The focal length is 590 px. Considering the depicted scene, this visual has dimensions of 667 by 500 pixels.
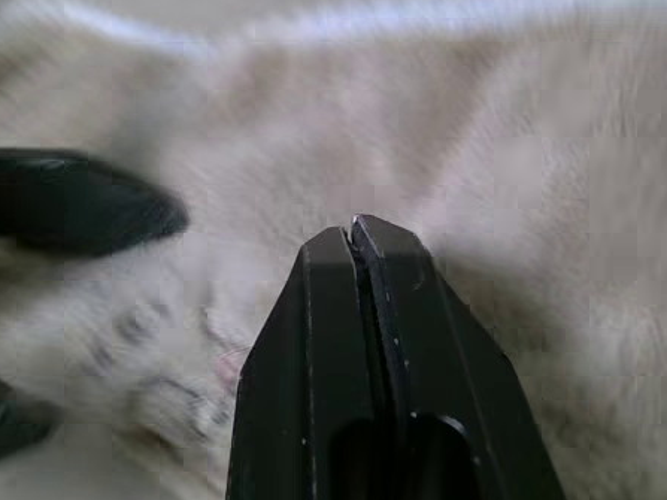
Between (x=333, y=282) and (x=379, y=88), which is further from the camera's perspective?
(x=379, y=88)

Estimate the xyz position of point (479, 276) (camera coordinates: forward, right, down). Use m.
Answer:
(0.099, 0.024, 0.004)

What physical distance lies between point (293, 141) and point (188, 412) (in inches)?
2.52

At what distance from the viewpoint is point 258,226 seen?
0.127 meters

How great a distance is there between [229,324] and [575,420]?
5.8cm

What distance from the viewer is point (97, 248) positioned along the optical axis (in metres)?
0.149

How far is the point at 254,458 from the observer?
0.193ft

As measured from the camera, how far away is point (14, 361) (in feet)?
0.457

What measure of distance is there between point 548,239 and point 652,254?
0.048 ft

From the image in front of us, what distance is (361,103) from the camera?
0.435 feet

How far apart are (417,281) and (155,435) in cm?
6.7

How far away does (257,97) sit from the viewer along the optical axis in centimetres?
15.3

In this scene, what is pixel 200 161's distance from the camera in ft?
0.494

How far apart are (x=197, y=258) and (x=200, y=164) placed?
0.096 ft

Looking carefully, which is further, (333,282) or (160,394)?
(160,394)

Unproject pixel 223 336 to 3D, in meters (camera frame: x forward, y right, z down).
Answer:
(0.108, -0.020, 0.016)

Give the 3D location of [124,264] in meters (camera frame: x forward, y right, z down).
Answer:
(0.146, -0.053, 0.004)

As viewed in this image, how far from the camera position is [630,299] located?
3.52 inches

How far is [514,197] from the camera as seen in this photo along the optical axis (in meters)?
0.103

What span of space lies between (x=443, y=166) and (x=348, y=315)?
0.183ft

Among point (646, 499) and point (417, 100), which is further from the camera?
point (417, 100)
